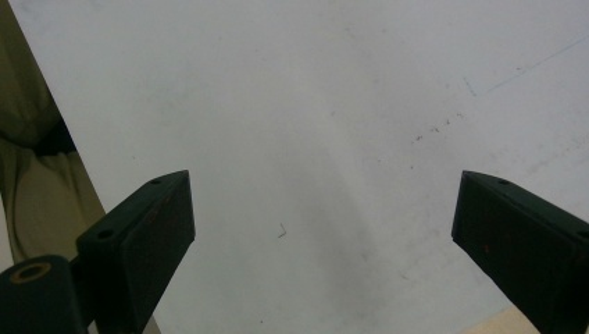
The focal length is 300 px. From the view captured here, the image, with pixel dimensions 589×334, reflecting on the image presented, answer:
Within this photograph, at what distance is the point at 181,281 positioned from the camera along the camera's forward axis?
19.7cm

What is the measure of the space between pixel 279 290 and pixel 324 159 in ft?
0.291

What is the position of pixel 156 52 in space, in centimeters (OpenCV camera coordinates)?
(-9.6, -7.9, 20.8)

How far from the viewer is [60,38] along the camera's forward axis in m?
0.213

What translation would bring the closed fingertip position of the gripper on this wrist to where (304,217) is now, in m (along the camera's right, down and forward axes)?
(-0.002, 0.027, 0.083)

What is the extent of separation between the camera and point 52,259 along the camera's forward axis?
6.1 cm

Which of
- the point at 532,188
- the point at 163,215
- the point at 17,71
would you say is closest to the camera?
the point at 163,215

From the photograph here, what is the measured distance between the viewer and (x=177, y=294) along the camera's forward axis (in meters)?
0.197

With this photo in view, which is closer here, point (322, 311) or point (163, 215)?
point (163, 215)

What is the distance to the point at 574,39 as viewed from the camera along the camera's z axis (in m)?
0.192

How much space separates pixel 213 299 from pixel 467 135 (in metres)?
0.195

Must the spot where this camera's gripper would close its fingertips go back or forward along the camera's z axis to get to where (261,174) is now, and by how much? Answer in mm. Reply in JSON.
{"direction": "forward", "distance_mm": 86}

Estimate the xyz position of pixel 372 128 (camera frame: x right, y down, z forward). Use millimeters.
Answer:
(51, -24, 196)

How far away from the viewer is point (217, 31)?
0.207 metres

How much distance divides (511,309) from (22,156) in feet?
1.668

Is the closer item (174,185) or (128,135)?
(174,185)

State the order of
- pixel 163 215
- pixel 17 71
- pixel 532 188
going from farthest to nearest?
pixel 17 71
pixel 532 188
pixel 163 215

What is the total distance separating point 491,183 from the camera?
85mm

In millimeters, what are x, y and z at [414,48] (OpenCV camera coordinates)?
(79, -78, 198)

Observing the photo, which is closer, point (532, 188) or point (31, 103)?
point (532, 188)

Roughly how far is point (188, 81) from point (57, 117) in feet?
1.133

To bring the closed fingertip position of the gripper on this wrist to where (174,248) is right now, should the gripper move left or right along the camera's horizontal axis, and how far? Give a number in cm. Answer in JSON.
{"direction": "left", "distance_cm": 4.2}

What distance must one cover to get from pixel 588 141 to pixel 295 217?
0.189 metres

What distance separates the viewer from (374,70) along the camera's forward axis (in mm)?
199

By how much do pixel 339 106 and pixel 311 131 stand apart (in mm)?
25

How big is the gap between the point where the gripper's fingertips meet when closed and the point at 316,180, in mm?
84

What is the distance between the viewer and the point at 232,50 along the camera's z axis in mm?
205
